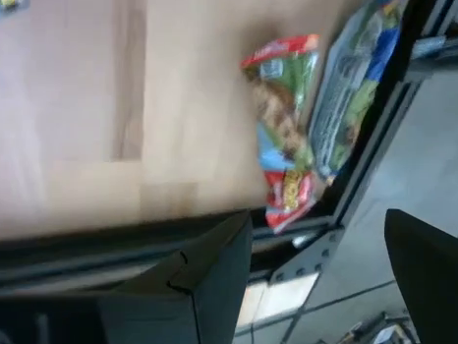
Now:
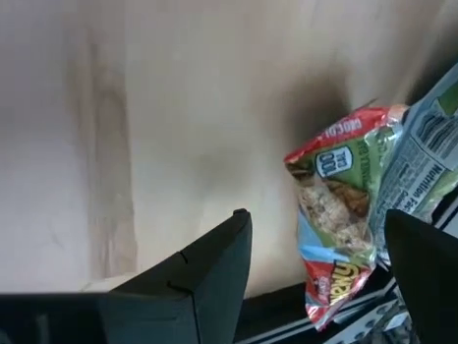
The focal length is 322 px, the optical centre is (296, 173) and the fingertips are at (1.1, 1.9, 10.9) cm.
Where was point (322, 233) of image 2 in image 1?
[270, 130]
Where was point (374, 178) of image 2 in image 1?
[303, 88]
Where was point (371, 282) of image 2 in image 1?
[320, 205]
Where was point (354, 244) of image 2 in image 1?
[292, 137]
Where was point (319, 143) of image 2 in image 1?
[262, 58]
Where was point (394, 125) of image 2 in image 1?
[313, 51]
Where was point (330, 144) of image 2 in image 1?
[269, 57]
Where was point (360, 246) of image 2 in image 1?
[296, 140]
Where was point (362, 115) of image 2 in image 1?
[289, 40]
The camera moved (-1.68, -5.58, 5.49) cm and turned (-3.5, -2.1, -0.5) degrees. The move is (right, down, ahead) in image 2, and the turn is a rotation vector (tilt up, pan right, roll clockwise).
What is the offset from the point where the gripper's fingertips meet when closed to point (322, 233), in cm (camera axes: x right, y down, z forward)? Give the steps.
In image 1: (270, 130)
Lens distortion: small
Without the rotation = (270, 130) rotated by (3.5, 2.1, 0.5) degrees = (282, 110)
Parallax in y = 110 − 233 = -123 px
Pixels from centre = 110 − 173 = -63 px
Depth = (focal length × move down − pixels from centre × move ahead) ÷ parallax = (322 × (-5.58) − (-63) × 5.49) ÷ (-123) = (-1796.76 − (-345.87)) ÷ (-123) = -1450.89 ÷ (-123) = 11.8 cm
Right of the camera = (x − centre x) × depth ÷ focal length = (322 − 296) × 11.8 ÷ 322 = 1.0 cm
Down from the camera = (y − centre y) × depth ÷ focal length = (233 − 173) × 11.8 ÷ 322 = 2.2 cm
From the fingertips = (right, down, depth) − fingertips = (1.0, 2.2, 11.8) − (1.1, 1.9, 10.9) = (-0.1, 0.3, 0.9) cm
Would the fingertips close on that exact spot? maybe
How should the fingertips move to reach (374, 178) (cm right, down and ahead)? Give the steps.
In image 1: (303, 88)
Lens distortion: small
Without the rotation = (303, 88) rotated by (3.5, 2.1, 0.5) degrees = (316, 67)
Parallax in y = 67 − 178 = -111 px
Pixels from centre = 67 − 173 = -106 px
Depth = (focal length × move down − pixels from centre × move ahead) ÷ parallax = (322 × (-5.58) − (-106) × 5.49) ÷ (-111) = (-1796.76 − (-581.94)) ÷ (-111) = -1214.82 ÷ (-111) = 10.9 cm
Right of the camera = (x − centre x) × depth ÷ focal length = (374 − 296) × 10.9 ÷ 322 = 2.6 cm
Down from the camera = (y − centre y) × depth ÷ focal length = (178 − 173) × 10.9 ÷ 322 = 0.2 cm
From the fingertips = (right, down, depth) − fingertips = (2.6, 0.2, 10.9) − (1.1, 1.9, 10.9) = (1.5, -1.7, 0.0) cm
Would the fingertips close on that exact spot? maybe
